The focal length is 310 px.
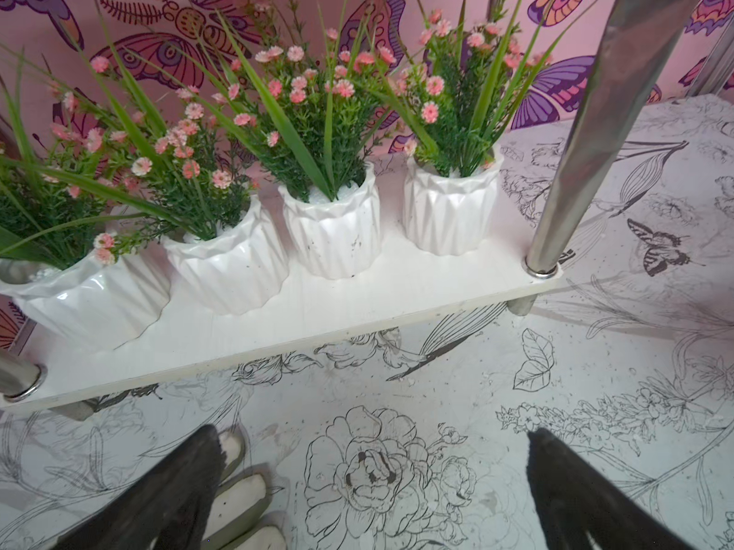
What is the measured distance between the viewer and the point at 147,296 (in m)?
0.284

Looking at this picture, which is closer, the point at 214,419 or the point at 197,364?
the point at 197,364

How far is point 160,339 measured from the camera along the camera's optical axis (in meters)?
0.286

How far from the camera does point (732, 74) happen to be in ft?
1.787

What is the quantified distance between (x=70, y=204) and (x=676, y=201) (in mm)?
658

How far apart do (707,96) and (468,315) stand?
677 mm

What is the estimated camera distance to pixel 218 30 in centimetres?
42.1

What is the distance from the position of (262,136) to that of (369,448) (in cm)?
24.9

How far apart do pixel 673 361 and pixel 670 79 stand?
598 mm

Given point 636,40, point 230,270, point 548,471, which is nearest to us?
point 548,471

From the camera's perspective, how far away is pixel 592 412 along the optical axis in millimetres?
268

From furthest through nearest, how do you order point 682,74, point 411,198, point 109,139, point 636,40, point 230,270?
1. point 682,74
2. point 411,198
3. point 230,270
4. point 109,139
5. point 636,40

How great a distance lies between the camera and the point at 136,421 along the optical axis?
31.0 cm

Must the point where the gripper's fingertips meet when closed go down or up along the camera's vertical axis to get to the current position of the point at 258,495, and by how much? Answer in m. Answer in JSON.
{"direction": "down", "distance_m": 0.114}

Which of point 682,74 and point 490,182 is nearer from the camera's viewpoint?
point 490,182

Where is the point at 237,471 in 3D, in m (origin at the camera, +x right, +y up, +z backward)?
(-0.111, -0.159, -0.274)

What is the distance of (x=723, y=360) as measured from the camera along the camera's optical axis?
280 mm

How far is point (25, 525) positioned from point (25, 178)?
0.267 meters

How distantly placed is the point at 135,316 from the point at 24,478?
0.174 m

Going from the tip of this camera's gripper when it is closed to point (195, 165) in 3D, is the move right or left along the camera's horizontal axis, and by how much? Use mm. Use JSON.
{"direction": "left", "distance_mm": 104}

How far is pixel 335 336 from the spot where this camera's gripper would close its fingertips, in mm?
181

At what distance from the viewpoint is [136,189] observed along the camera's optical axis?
0.687 ft

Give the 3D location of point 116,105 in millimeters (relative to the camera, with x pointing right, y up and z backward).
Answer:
(-142, 90, -177)

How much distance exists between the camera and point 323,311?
28.5 cm

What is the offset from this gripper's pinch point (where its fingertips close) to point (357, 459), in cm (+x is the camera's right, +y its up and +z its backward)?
(-1.1, -9.9, -17.3)

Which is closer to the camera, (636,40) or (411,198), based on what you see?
(636,40)

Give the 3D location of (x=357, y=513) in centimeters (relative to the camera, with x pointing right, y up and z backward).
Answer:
(-0.7, -17.5, -24.6)
